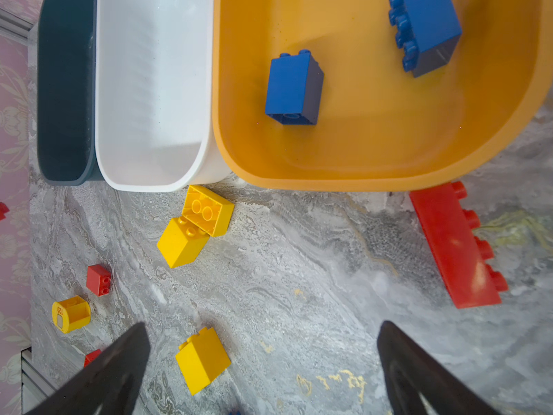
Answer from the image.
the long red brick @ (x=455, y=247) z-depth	0.133 meters
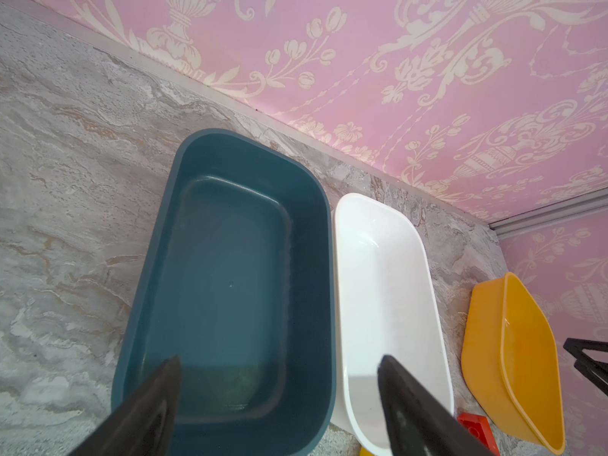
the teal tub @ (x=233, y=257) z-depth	0.267 meters
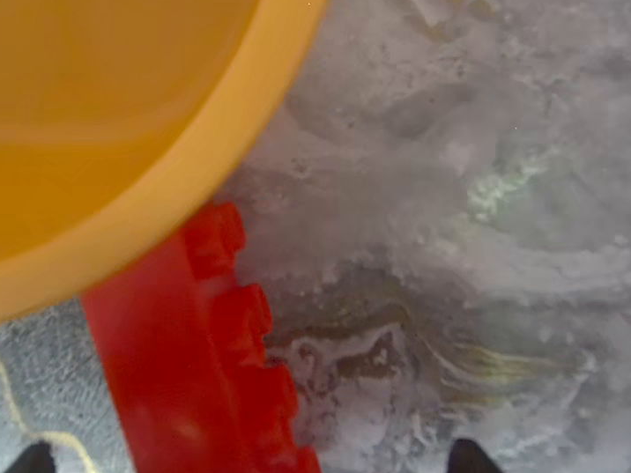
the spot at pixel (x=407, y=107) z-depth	0.120 meters
